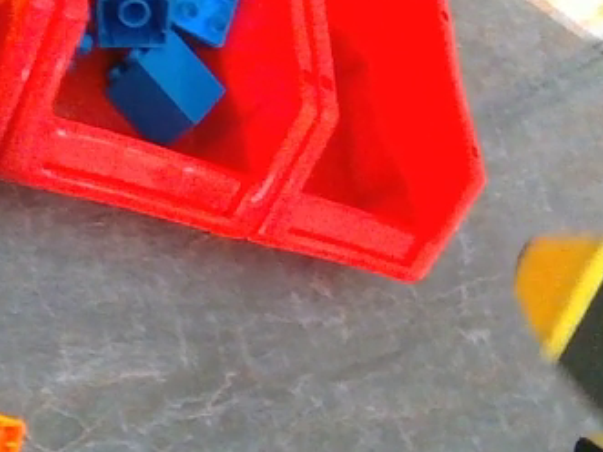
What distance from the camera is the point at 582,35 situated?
83.1 centimetres

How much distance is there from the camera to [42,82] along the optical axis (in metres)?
0.236

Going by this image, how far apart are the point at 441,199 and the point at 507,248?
172mm

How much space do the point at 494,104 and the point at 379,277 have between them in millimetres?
254

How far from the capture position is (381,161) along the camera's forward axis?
429mm

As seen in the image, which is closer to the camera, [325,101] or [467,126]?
[325,101]

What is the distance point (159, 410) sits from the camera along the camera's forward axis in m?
0.296

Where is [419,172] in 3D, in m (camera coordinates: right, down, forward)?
(0.064, -0.030, 0.408)

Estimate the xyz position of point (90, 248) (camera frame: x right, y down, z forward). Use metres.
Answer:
(-0.090, 0.010, 0.297)

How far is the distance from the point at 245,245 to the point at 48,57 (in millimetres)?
155

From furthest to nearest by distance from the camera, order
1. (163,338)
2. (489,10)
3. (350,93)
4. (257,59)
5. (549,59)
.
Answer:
1. (549,59)
2. (489,10)
3. (350,93)
4. (257,59)
5. (163,338)

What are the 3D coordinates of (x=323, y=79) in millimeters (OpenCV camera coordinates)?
(9, -64, 317)

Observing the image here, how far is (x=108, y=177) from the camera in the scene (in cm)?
27.4

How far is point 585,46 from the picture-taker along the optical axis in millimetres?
828

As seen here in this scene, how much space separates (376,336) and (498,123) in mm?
273

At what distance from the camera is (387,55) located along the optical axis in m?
0.445

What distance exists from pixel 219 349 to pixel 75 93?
13.4cm

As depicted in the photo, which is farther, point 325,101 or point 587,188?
point 587,188

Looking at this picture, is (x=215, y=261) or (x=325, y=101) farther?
(x=215, y=261)

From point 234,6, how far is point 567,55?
0.532 metres

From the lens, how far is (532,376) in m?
0.510

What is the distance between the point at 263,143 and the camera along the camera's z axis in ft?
1.041

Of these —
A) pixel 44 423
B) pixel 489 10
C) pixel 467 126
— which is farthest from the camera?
pixel 489 10
